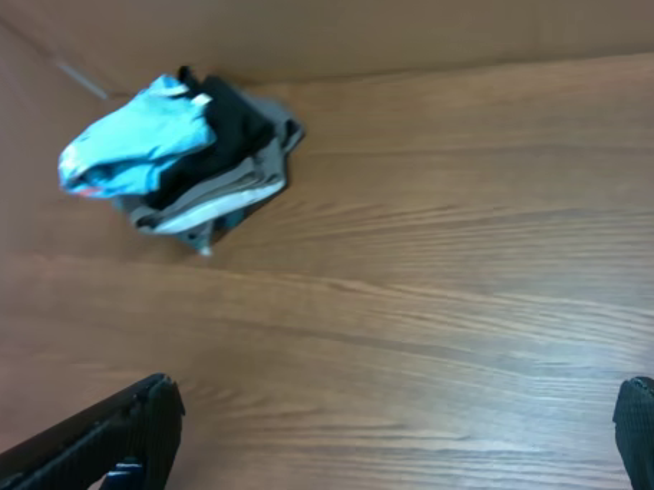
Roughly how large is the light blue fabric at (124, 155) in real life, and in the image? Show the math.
Physical size ≈ 24.0 cm
Endpoints: (72, 192), (209, 97)
Apparent size = √((209 - 72)² + (192 - 97)²) = 167 px
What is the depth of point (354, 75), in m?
0.809
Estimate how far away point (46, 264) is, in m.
0.829
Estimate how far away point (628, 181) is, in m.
0.574
